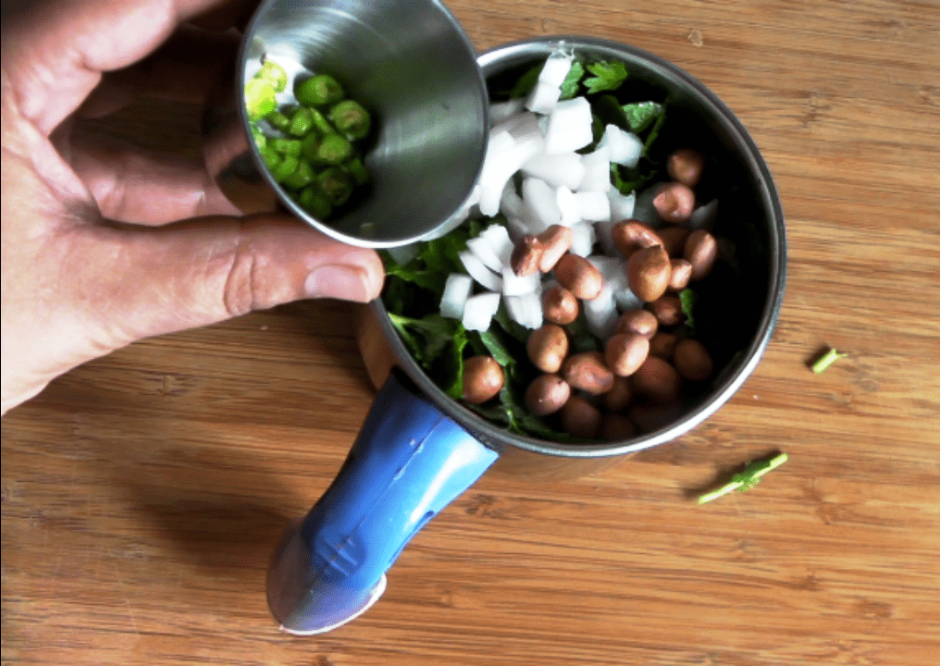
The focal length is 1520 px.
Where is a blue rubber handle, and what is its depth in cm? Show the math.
Pixel: (371, 510)
Edges: (283, 626), (445, 416)
Size in pixels = √((445 − 283)² + (626 − 416)²) = 265 px
Physical size ≈ 5.9 cm
Depth = focal length × physical size ÷ size in pixels = 1520 × 5.9 ÷ 265 = 33.8 cm
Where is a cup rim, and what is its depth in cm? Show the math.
Pixel: (766, 316)
Edges: (551, 451), (706, 87)
Size in pixels = √((706 − 551)² + (451 − 87)²) = 396 px
Physical size ≈ 8.8 cm
Depth = focal length × physical size ÷ size in pixels = 1520 × 8.8 ÷ 396 = 33.8 cm
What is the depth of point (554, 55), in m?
0.354
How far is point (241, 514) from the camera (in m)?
0.380
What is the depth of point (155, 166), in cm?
38.4
